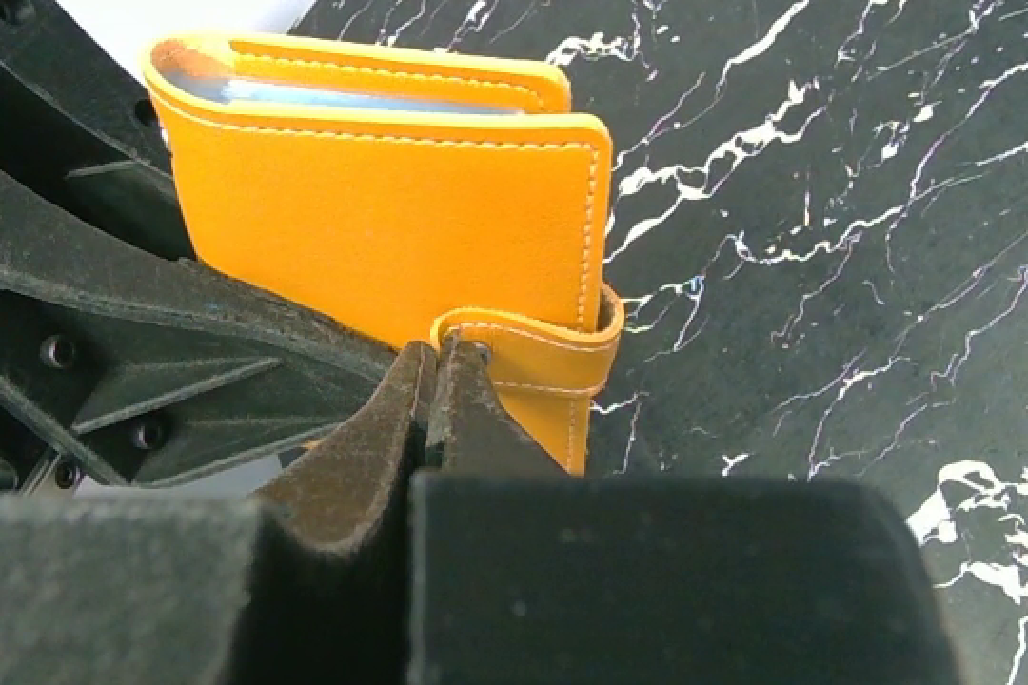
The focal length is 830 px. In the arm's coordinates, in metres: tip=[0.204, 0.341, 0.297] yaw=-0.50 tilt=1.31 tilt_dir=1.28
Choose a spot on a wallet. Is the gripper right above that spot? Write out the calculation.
Wallet: at (393, 170)
Spot straight below the gripper: (852, 480)
Offset right in the image ≈ 0.014 m, ignoring height (the point only appears left of the landing spot because of the viewpoint)
Offset up in the image ≈ 0.022 m
Image right, in the arm's axes = (cos(yaw), sin(yaw)) = (cos(-0.50), sin(-0.50)) = (0.878, -0.479)
Image up, in the arm's axes = (-sin(yaw), cos(yaw)) = (0.479, 0.878)
Move = offset right × image right + offset up × image up = 0.014 × (0.878, -0.479) + 0.022 × (0.479, 0.878) = (0.023, 0.013) m
Goal = tip + move = (0.204, 0.341) + (0.023, 0.013) = (0.227, 0.354) m
Distance to move = √(0.023² + 0.013²) = 0.026 m
Lined up (within 0.02 m)? 0.026 ≥ 0.02, so no
